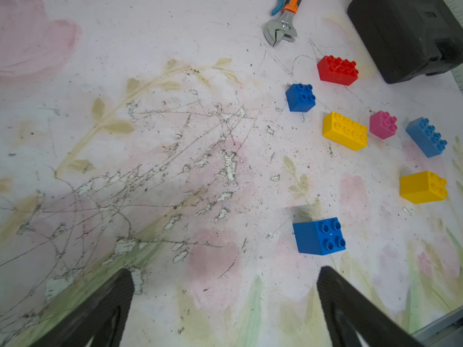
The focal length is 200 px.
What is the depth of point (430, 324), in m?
0.26
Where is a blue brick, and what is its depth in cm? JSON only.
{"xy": [319, 237], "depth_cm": 20.0}
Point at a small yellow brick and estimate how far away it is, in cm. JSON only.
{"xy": [342, 130], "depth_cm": 28.3}
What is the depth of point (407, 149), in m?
0.35
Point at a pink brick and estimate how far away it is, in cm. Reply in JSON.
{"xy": [382, 122], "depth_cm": 31.6}
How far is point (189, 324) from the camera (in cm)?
17.7
